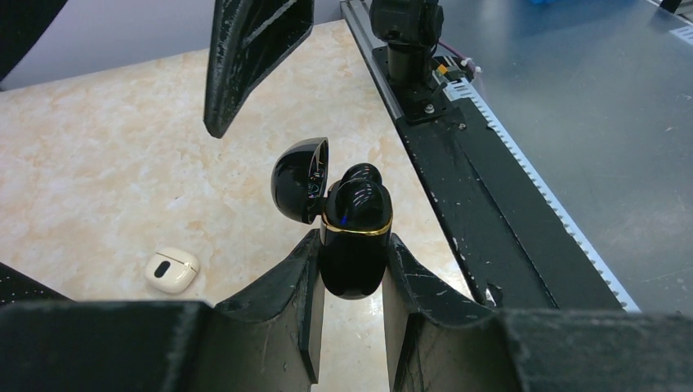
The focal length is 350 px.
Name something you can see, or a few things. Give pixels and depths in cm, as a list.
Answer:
- black charging case [353, 245]: 10.2 cm

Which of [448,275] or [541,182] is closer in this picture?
[448,275]

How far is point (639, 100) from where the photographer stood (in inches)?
18.50

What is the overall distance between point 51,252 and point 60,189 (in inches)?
4.41

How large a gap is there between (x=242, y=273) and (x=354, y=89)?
0.330 metres

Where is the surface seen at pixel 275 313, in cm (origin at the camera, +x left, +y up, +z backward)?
(1.4, -2.2, -6.7)

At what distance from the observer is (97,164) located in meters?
0.510

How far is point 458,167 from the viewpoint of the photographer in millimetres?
435

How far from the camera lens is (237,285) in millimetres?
370

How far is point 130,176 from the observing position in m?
0.487

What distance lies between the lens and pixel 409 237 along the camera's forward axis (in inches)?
15.17

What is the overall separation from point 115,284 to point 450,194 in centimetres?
38.9

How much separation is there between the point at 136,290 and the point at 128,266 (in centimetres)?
3.5

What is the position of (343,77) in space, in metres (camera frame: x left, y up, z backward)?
(0.014, 0.193, -0.578)

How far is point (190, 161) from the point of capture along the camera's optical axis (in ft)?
1.619

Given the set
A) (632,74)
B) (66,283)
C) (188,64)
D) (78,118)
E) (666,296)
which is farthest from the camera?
(188,64)

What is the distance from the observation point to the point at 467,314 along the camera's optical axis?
0.069m

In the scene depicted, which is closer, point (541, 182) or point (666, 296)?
point (666, 296)
